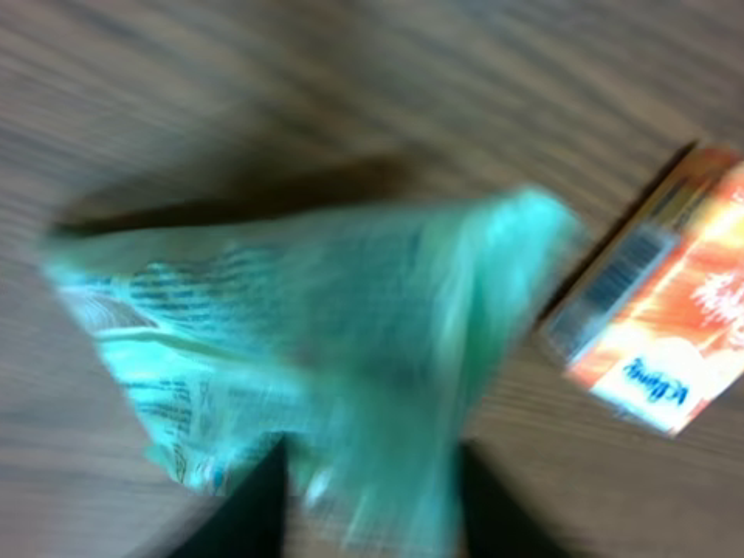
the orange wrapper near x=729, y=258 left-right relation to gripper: right
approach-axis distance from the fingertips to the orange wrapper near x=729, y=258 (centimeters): 5
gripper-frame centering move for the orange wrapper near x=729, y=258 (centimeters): right 9, then up 2
